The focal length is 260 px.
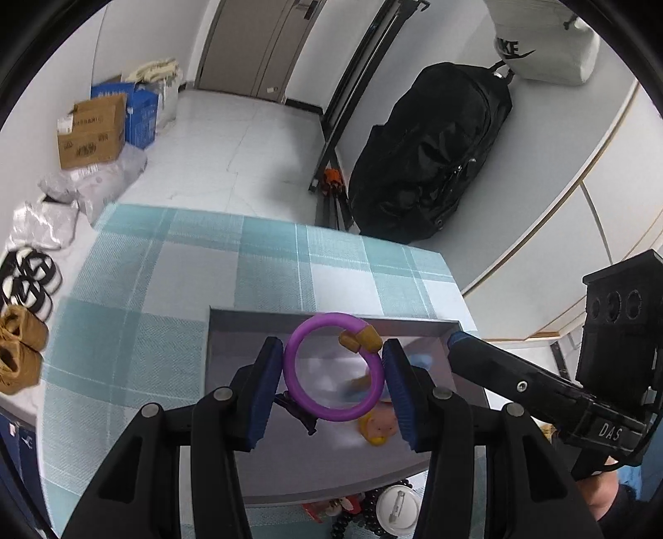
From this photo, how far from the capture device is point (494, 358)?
0.308 ft

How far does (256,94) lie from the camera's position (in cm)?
174.3

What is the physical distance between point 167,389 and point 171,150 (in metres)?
1.257

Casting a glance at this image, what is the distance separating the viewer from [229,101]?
1.557m

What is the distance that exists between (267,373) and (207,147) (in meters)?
1.335

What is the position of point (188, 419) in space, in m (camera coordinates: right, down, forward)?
(-0.047, 0.045, 0.067)

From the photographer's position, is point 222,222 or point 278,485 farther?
point 222,222

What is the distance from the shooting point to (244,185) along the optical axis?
97.6 cm

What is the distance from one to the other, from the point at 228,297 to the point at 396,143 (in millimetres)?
430

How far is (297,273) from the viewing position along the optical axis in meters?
0.238

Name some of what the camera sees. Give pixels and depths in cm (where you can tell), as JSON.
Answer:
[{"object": "black bead bracelet", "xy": [370, 502]}, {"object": "purple bracelet", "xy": [295, 385]}, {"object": "open grey box", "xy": [276, 463], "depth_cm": 13.1}, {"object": "checked tablecloth", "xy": [166, 290], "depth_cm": 17.2}]

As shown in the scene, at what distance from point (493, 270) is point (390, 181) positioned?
0.870 ft

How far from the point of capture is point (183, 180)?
85.2 centimetres

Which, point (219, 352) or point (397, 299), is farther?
point (397, 299)

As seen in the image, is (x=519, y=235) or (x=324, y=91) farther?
(x=324, y=91)

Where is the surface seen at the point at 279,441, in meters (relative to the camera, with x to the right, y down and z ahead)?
(-0.034, 0.103, 0.141)

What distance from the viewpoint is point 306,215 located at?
100.2 centimetres

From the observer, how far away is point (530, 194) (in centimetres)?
31.9
